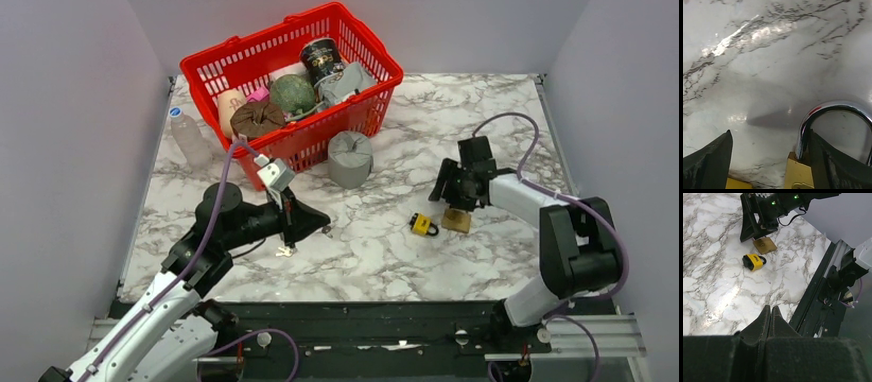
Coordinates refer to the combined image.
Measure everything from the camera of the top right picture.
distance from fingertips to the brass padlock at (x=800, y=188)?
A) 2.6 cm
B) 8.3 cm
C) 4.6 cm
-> C
